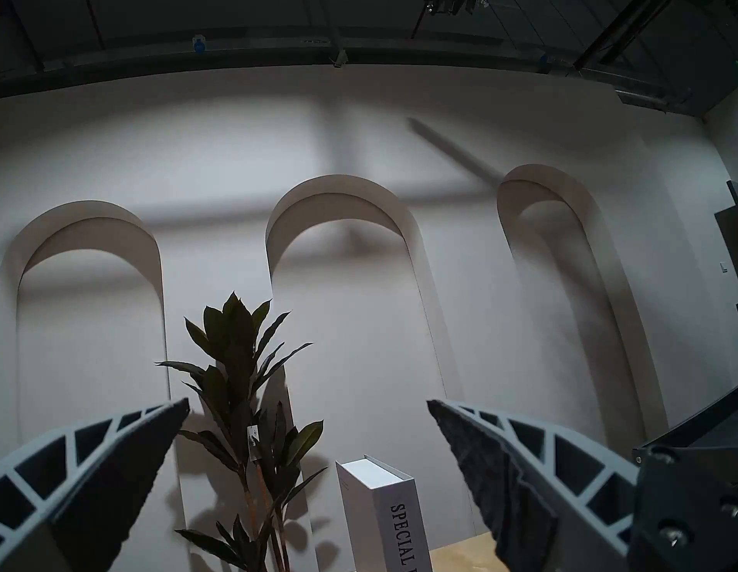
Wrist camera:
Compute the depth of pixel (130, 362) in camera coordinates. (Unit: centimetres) The depth is 157.2 centimetres.
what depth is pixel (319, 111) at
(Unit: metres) About 2.079 metres.
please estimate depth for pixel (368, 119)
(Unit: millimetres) Looks like 2144 millimetres.
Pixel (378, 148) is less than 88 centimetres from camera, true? nope
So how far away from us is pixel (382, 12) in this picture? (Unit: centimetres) Close to 384.8 centimetres.
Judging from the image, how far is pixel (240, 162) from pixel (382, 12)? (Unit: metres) Somewhere around 3.168 metres.
